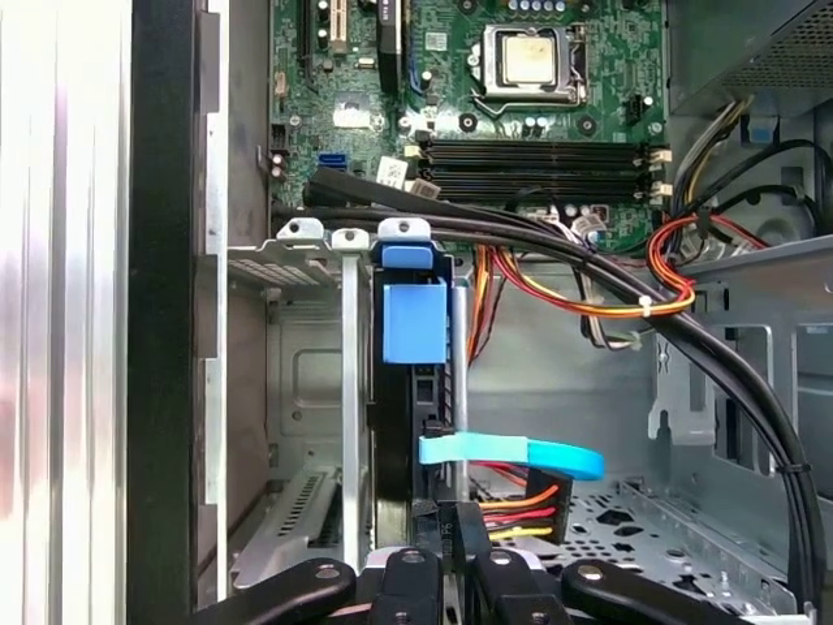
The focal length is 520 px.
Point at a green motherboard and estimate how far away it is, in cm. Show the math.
Position in the image: (333, 111)
Opposite edges: (271, 103), (664, 103)
Apparent size = 664 - 271 = 393 px
Real size ≈ 24.6 cm
Depth = focal length * real size / apparent size = 520 * 24.6 / 393 = 32.5 cm
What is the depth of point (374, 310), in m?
0.175
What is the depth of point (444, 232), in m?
0.241
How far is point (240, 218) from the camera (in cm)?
24.9
